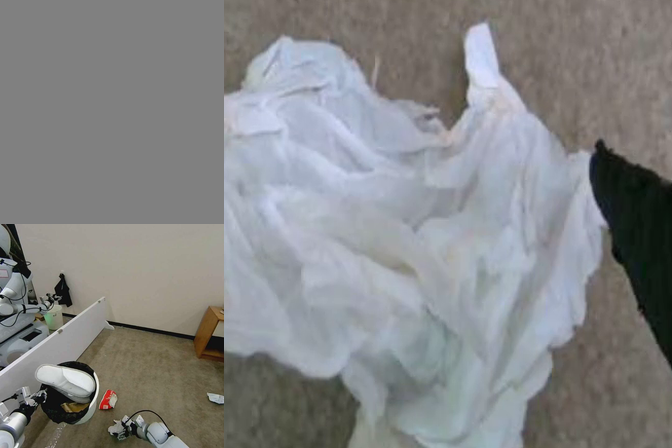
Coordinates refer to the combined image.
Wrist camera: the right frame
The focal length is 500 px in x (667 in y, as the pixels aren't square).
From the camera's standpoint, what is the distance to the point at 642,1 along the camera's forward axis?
0.166 m

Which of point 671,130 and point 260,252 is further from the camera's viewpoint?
point 671,130

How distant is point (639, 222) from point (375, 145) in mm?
65

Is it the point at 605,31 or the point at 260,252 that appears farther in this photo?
the point at 605,31

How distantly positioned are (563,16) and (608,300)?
2.61 inches

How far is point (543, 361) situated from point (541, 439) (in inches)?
0.65

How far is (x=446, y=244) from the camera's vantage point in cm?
12.4

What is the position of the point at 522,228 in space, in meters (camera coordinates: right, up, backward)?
(0.018, -0.001, -0.130)

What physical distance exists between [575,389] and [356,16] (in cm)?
10.3

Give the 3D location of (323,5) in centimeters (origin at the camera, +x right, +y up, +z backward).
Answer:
(-4.0, 5.3, -15.4)

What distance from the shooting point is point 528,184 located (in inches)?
5.37

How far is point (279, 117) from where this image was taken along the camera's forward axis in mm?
125

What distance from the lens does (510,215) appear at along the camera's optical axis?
0.423 ft

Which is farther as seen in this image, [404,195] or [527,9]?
[527,9]

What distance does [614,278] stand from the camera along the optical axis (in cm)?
14.7

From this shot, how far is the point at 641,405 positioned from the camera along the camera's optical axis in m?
0.141

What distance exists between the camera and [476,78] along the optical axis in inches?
5.85

